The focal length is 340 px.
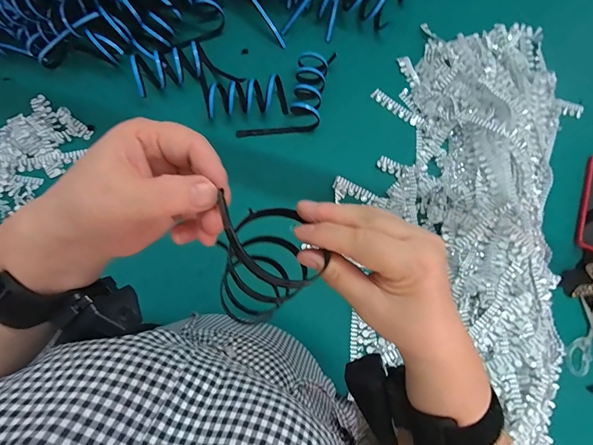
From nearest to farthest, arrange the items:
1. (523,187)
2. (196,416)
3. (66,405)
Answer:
(66,405) < (196,416) < (523,187)

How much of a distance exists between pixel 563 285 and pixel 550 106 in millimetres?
294

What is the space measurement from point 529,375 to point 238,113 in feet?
1.861

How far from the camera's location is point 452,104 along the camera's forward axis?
57.2 cm

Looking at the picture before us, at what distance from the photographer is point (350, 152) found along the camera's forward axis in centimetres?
57.4

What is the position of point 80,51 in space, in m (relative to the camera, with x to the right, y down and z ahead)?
(-0.369, -0.292, 0.587)

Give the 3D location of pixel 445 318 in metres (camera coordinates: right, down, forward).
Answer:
(0.090, 0.058, 0.208)

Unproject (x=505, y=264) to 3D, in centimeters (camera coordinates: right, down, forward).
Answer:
(29.2, 5.9, 48.1)

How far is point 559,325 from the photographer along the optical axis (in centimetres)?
51.0

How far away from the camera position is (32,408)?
0.586 ft

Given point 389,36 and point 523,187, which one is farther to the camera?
point 389,36

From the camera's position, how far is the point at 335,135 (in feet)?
1.894

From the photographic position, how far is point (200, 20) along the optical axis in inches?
24.47

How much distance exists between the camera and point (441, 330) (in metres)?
0.211

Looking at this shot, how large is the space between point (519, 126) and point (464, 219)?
0.572ft

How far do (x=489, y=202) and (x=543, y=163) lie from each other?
150 mm

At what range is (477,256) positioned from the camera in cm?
48.6

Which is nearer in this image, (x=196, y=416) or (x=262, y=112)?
(x=196, y=416)

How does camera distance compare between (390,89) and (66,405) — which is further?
(390,89)

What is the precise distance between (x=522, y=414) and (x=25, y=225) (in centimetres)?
56.1

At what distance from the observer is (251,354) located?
1.137ft

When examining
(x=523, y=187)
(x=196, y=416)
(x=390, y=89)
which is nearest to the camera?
(x=196, y=416)

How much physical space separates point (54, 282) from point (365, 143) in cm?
47.9
